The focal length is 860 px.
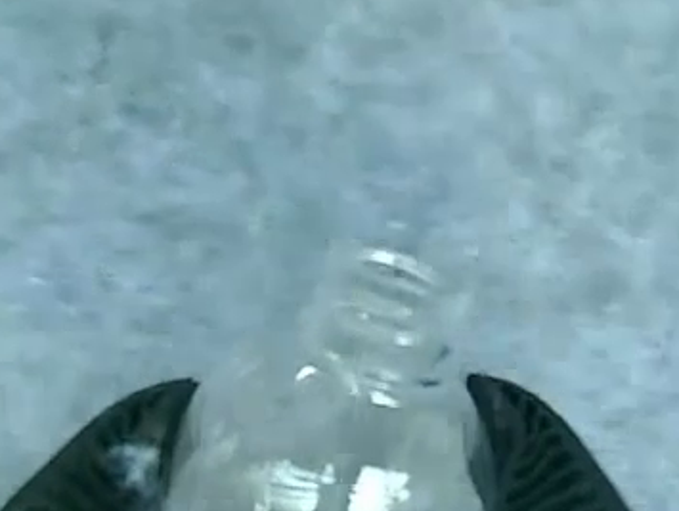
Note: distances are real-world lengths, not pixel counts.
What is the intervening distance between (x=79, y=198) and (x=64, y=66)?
0.018m

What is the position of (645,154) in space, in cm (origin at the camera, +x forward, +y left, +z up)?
(11.0, -3.9, 1.3)

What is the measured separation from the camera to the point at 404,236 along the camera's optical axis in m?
0.118

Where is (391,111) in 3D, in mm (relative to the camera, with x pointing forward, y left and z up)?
(110, -7, 18)

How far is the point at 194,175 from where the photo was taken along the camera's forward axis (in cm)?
11.5

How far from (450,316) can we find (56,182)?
0.188 ft

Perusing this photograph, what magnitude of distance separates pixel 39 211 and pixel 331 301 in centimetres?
4.2

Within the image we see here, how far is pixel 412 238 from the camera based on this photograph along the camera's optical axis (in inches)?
4.63

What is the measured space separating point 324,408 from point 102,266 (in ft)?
0.122

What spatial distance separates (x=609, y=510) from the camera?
0.311ft

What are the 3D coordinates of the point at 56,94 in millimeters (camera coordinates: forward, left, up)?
(111, 36, 21)

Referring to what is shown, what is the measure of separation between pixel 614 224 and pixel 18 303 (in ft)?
0.278

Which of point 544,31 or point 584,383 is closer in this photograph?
point 544,31

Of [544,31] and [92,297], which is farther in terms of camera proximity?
[92,297]

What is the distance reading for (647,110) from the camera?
0.354 ft

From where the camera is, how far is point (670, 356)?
124 millimetres

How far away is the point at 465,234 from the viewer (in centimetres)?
11.7

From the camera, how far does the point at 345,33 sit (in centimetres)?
10.6

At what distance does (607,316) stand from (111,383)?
2.89 inches

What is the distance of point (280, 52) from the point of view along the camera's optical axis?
0.107 m
